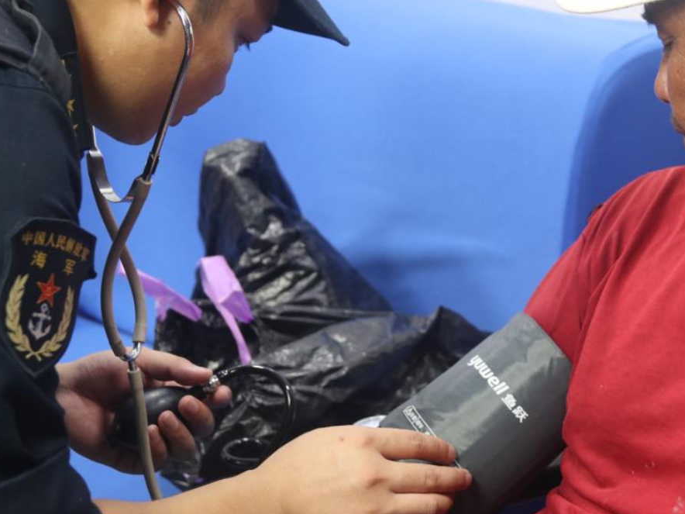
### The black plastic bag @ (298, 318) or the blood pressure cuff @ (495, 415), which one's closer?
The blood pressure cuff

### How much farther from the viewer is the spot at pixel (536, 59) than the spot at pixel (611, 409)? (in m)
0.62 m

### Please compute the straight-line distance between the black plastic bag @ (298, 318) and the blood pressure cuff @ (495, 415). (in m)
0.54 m

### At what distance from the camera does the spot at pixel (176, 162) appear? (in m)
1.96 m

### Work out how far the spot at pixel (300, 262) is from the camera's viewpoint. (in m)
1.70 m

